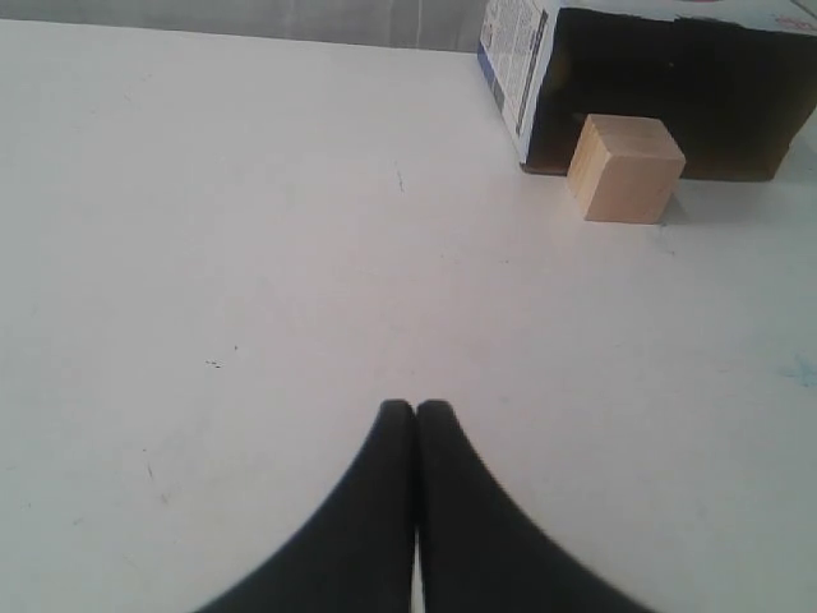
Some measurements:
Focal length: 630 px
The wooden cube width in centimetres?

It's about 8.5 centimeters across.

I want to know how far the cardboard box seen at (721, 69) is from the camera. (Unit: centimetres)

49.9 centimeters from the camera.

